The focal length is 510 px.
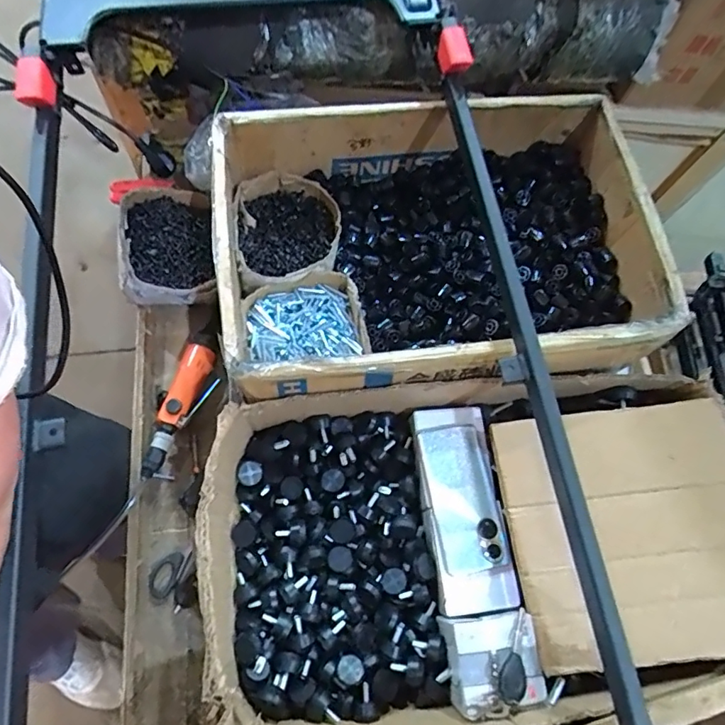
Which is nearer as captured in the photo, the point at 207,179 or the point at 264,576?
the point at 264,576

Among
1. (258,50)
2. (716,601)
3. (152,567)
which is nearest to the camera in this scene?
(716,601)

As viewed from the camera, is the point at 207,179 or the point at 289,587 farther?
the point at 207,179

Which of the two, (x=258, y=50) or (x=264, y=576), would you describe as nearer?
(x=264, y=576)

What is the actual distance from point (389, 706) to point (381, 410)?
1.023 ft

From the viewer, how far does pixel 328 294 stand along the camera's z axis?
2.198 ft

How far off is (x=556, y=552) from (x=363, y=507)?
21.1 centimetres

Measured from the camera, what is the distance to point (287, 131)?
65.4 centimetres

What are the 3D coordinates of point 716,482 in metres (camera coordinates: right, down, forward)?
(0.375, 0.127, 0.543)

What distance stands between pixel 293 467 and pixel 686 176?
0.996 m

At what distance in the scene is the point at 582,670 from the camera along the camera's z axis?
49.3cm

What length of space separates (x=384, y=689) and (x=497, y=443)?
0.284 metres

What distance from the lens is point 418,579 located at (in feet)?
1.834

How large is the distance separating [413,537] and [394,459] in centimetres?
9.1

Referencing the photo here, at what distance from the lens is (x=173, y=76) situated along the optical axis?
726 mm

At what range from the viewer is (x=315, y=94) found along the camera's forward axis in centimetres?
76.0

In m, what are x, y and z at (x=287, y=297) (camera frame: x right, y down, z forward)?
(-0.097, -0.084, 0.665)

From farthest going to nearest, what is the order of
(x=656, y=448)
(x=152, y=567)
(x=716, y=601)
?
(x=152, y=567)
(x=656, y=448)
(x=716, y=601)

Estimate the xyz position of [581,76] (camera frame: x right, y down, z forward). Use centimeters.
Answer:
(36.0, -47.0, 84.3)

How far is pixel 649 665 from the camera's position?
0.481 metres

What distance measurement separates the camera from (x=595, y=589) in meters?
0.440

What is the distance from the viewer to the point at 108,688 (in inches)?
41.50

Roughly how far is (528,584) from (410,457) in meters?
0.187
